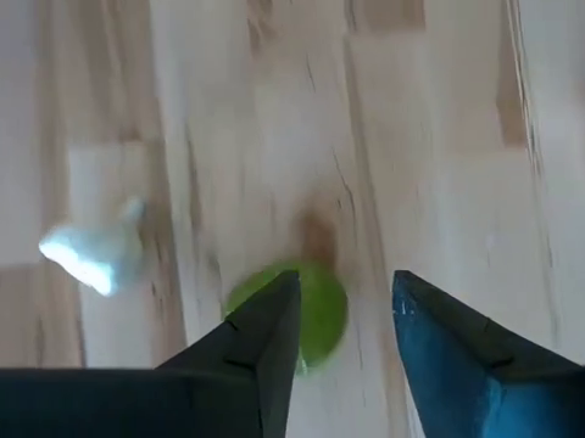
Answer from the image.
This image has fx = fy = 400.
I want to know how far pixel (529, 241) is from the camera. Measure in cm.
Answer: 18.7 centimeters
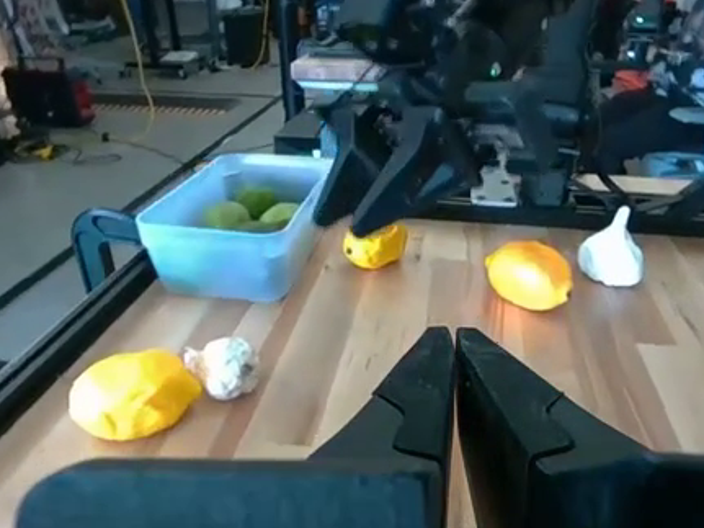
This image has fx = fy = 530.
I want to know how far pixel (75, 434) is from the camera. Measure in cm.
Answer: 33.7 centimeters
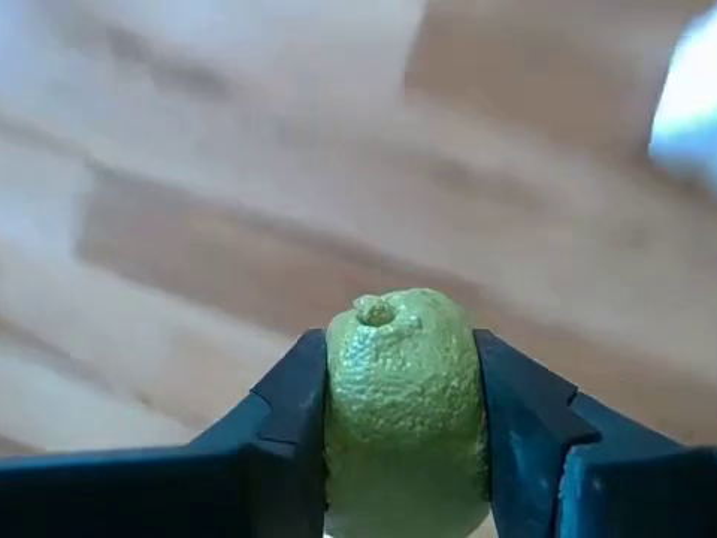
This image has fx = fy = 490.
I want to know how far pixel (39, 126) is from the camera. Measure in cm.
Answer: 18.5 centimeters
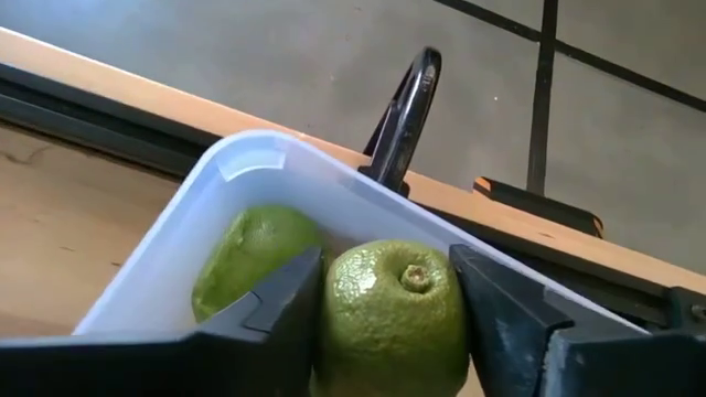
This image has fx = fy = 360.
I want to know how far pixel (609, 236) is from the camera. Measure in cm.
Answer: 128.0 centimeters
